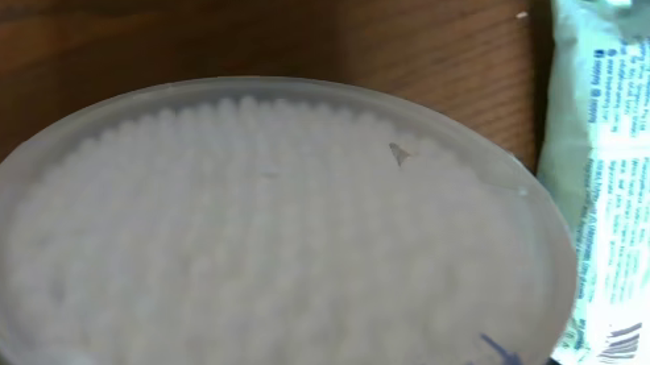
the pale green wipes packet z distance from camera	10 centimetres.
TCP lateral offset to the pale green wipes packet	Right by 8 centimetres.
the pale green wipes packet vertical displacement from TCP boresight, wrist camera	Up by 3 centimetres.
